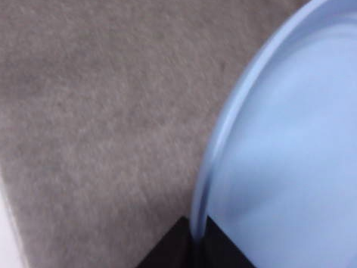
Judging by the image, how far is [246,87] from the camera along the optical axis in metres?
0.101

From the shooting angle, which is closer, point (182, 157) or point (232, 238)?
point (232, 238)

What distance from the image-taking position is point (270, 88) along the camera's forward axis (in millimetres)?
125

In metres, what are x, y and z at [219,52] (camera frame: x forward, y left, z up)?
(0.230, -0.027, 0.054)

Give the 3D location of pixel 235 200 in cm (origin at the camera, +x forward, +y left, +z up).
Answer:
(12.8, -2.2, -2.5)

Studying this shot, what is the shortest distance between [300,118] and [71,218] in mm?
126

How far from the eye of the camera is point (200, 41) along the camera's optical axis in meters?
0.226

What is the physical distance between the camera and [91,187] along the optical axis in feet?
0.618

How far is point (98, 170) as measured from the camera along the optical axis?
0.191 metres

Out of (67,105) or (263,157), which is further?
(67,105)

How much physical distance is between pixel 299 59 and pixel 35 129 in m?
0.135

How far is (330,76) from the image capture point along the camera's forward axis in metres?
0.138

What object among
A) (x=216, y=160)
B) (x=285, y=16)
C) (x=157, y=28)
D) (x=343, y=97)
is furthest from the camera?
(x=285, y=16)

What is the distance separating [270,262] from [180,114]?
4.15 inches

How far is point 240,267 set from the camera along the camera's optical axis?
0.083 metres

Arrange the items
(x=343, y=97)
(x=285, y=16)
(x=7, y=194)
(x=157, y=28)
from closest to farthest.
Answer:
(x=343, y=97) → (x=7, y=194) → (x=157, y=28) → (x=285, y=16)

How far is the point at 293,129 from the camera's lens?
137 millimetres

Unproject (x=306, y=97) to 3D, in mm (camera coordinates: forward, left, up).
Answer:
(135, -51, 15)

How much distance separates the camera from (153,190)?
0.199m

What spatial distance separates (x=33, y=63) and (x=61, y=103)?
2.5 cm

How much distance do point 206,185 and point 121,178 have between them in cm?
10.4
